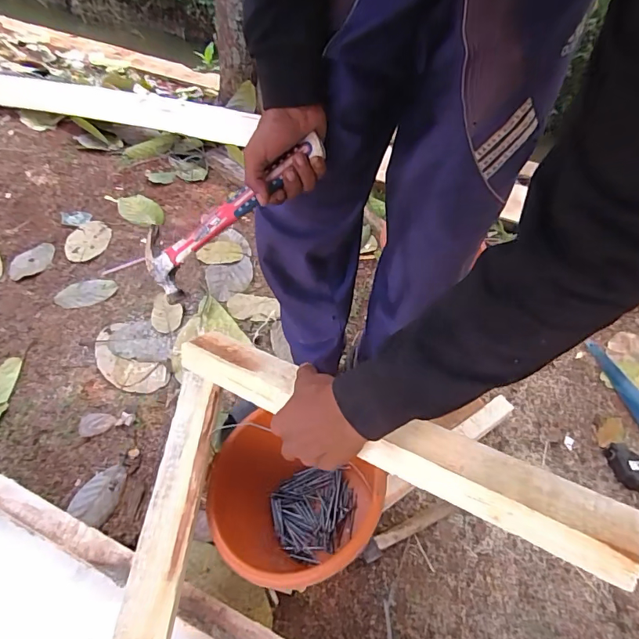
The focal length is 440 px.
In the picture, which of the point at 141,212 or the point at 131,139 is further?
the point at 131,139

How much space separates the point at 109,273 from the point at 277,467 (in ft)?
2.282

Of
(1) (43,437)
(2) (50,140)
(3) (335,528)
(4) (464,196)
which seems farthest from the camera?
(2) (50,140)

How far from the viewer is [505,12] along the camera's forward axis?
1.355 feet

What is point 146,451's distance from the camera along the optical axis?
2.684 feet

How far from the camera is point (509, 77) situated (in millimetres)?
440

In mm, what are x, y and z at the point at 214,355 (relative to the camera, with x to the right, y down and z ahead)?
(-131, 45, 548)

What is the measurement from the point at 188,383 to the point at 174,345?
34.2 centimetres

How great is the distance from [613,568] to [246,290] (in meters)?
0.927

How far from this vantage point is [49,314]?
1017mm

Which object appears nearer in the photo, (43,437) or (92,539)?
(92,539)

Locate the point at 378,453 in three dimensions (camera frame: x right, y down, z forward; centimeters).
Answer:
(5.8, 13.1, 43.9)

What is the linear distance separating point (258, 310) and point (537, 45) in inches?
30.66

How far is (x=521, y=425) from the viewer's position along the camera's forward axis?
937 mm

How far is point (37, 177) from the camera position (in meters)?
1.370

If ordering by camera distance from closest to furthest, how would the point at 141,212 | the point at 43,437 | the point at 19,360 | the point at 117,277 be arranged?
the point at 43,437 → the point at 19,360 → the point at 117,277 → the point at 141,212

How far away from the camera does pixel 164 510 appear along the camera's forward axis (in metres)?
0.560

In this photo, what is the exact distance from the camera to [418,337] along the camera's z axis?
1.099 feet

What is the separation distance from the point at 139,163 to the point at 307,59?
4.002 feet

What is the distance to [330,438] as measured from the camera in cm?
40.0

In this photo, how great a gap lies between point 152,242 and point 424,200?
1.149 ft

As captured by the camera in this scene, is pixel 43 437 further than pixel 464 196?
Yes

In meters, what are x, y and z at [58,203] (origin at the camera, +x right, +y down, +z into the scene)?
(-0.794, -0.352, 1.301)
